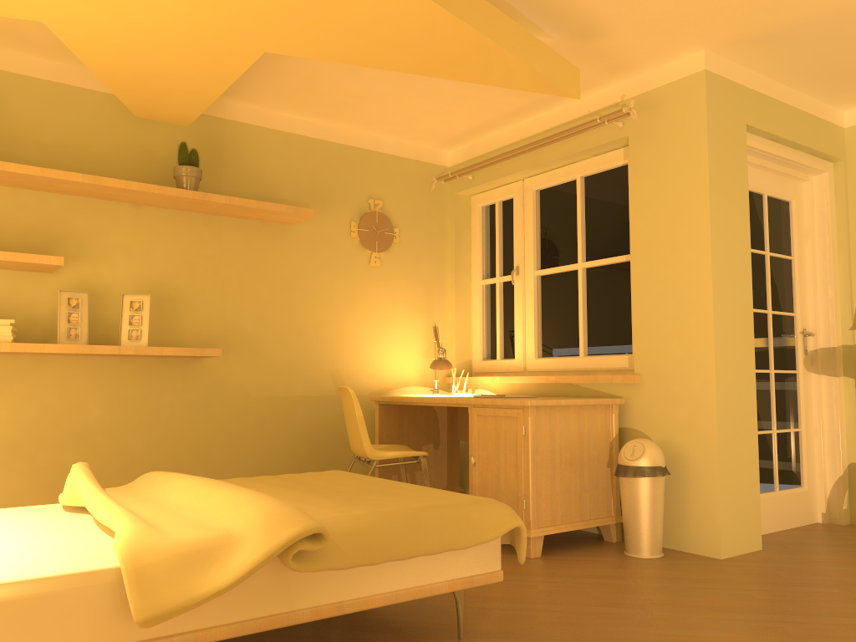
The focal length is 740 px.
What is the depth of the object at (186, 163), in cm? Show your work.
Opposite edges: (185, 142), (177, 187)
Actual size ≈ 24.1 cm
Size in the image = √((185 - 177)² + (187 - 142)²) = 46 px
Distance from the camera = focal length × actual size / size in the image = 740 × 24.1 / 46 = 387.7 cm
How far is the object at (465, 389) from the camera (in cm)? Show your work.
Opposite edges: (451, 389), (484, 389)
Actual size ≈ 20.4 cm
Size in the image = 484 - 451 = 33 px
Distance from the camera = focal length × actual size / size in the image = 740 × 20.4 / 33 = 457.5 cm
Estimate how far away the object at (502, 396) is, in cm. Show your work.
Opposite edges: (474, 396), (536, 396)
Actual size ≈ 33.6 cm
Size in the image = 536 - 474 = 62 px
Distance from the camera = focal length × actual size / size in the image = 740 × 33.6 / 62 = 401.0 cm
